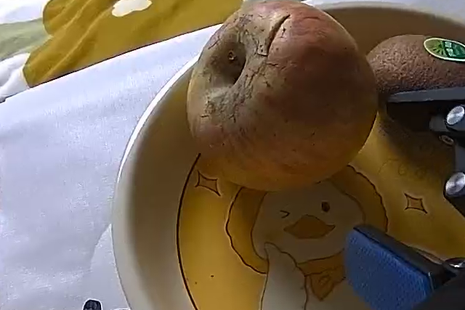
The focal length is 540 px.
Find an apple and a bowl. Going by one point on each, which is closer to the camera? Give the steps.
Apple: pixel (279, 94), depth ≈ 16.7 cm
Bowl: pixel (138, 178), depth ≈ 20.0 cm
Compare the depths: 16.7 < 20.0
Closer to the camera: apple
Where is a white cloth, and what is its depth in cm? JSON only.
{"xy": [47, 185], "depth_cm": 24.5}
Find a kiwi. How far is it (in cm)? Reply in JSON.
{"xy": [433, 67], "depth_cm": 19.5}
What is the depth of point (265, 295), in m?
0.186
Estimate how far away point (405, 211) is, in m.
0.197
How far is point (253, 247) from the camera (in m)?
0.201
